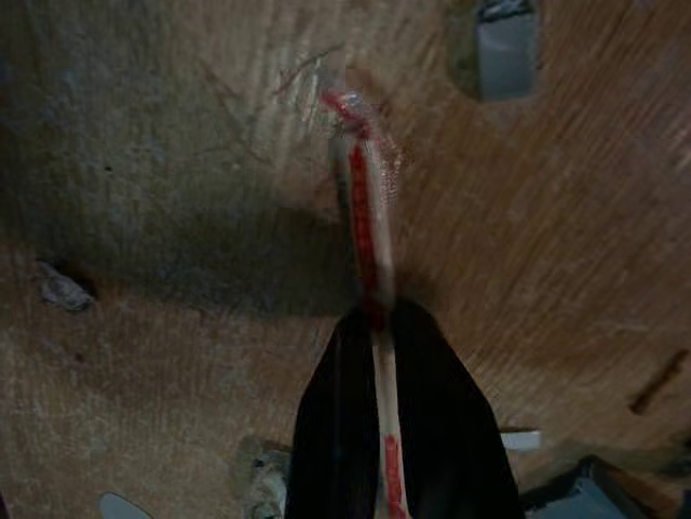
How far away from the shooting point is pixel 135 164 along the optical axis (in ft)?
0.296

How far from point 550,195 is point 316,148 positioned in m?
0.045

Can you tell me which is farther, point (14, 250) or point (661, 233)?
point (14, 250)

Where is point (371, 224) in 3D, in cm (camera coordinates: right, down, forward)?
(0.5, -0.6, 8.9)

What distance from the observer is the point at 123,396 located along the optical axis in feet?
0.462

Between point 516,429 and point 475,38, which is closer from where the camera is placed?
point 475,38

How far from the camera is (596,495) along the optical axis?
4.59 inches

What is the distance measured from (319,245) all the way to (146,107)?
43 millimetres

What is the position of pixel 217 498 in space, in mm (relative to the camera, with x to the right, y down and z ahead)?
(-50, 95, 169)

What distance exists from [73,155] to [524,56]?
88 mm

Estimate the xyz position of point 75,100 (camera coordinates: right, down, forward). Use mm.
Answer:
(-52, -29, 83)

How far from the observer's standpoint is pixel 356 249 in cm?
9.4

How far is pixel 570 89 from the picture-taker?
0.072 metres

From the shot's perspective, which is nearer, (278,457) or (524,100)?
(524,100)

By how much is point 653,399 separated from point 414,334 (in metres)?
0.070

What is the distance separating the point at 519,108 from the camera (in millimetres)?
75

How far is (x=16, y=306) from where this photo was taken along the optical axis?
0.122 metres

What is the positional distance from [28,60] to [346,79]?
5.8 cm

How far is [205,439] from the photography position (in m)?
0.147

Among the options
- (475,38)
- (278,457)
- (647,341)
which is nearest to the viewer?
(475,38)

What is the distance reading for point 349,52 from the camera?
0.074 meters

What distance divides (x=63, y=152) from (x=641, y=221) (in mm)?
117

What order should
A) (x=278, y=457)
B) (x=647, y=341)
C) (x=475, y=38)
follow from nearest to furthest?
(x=475, y=38) → (x=647, y=341) → (x=278, y=457)
